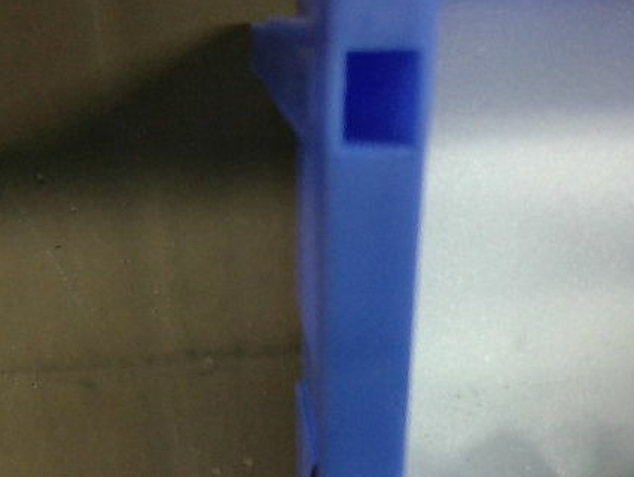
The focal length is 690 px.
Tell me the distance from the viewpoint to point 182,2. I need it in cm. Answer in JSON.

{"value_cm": 22.4}

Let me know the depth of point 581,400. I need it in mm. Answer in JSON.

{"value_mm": 276}

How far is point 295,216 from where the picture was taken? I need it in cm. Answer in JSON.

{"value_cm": 24.7}

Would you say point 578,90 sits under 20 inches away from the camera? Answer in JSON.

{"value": true}

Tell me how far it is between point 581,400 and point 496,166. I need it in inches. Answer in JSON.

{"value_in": 4.1}

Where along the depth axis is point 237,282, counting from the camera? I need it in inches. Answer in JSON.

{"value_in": 10.0}

